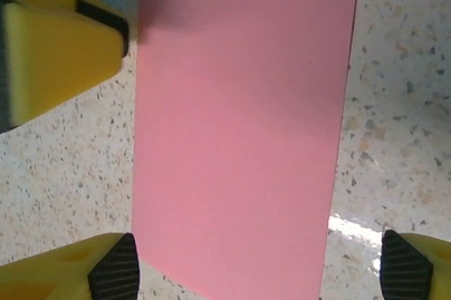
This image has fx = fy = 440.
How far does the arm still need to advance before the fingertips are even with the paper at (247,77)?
0.070 m
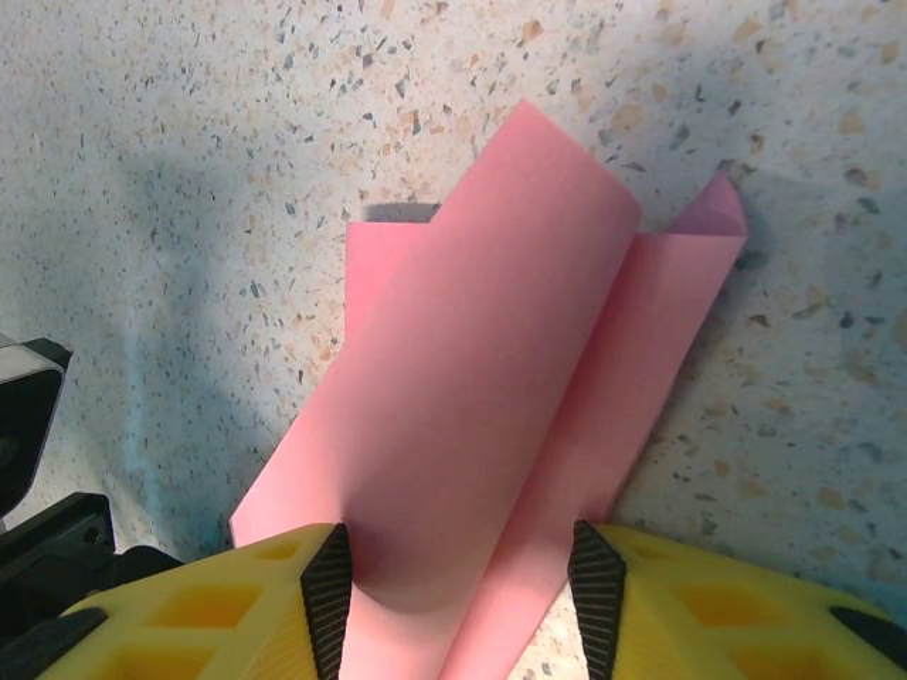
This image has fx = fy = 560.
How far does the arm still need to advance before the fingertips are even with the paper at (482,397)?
0.007 m
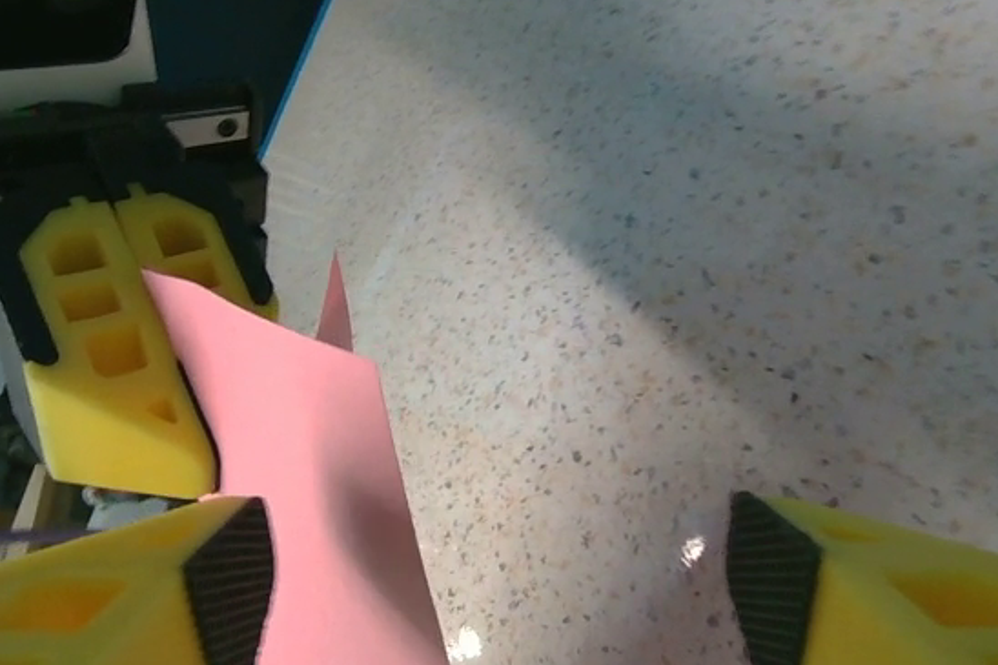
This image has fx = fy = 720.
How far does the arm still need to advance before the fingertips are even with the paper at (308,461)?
0.020 m
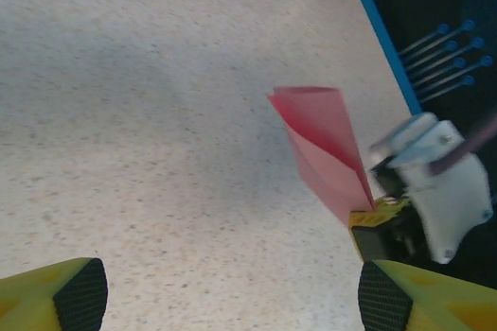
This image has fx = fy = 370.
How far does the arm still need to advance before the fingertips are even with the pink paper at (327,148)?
0.188 m
